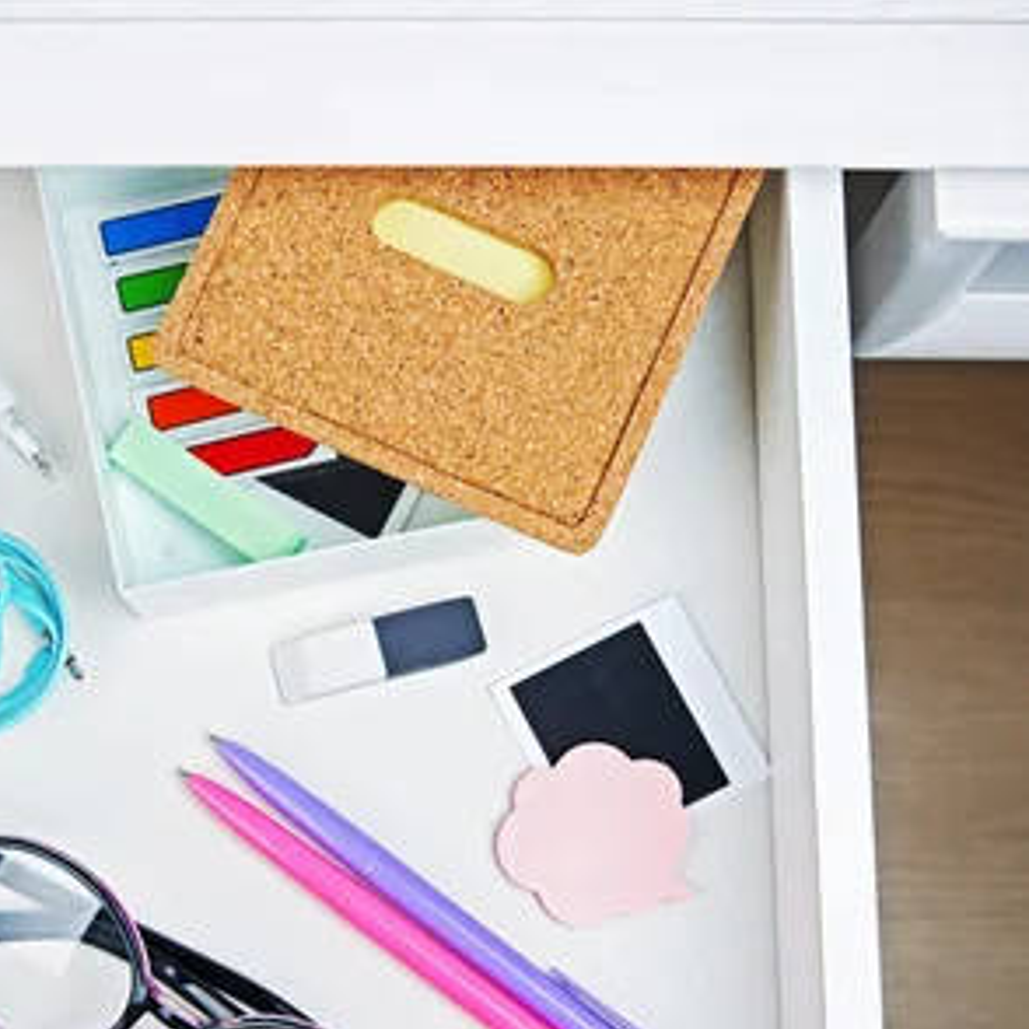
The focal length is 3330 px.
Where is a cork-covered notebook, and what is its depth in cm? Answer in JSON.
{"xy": [460, 323], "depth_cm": 73.9}
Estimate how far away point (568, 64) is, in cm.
69.4
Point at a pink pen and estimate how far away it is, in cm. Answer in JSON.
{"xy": [453, 981], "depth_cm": 76.2}
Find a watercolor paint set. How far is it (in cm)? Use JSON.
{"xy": [232, 442], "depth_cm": 79.1}
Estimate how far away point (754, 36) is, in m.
0.692
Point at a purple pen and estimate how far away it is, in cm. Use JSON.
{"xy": [477, 943], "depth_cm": 76.4}
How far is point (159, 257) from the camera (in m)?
0.799
